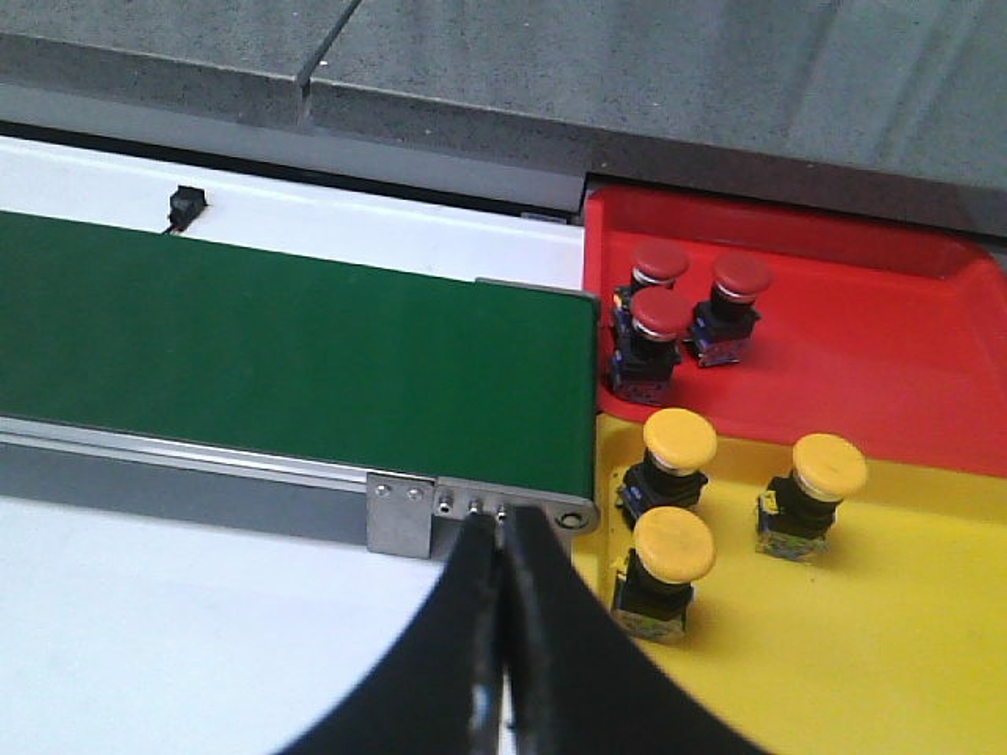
Prompt: The gripper's maximum opening is 2 centimeters. Is the round red button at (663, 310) narrow enough to go between the fingers?
A) No
B) Yes
Response: A

Prompt: Along the horizontal axis of the image, is the red tray at (878, 349) left or right of the round red button?
A) right
B) left
Response: A

Prompt: On screen, must the red tray at (878, 349) move down or up to reach the yellow tray at (869, 648)?
A) down
B) up
Response: A

Prompt: Moving the yellow tray at (869, 648) horizontally to reach the round red button: right or left?
A) left
B) right
Response: A

Prompt: Should the yellow tray at (869, 648) go down or up in the frame in order to reach the round red button?
A) down
B) up
Response: B

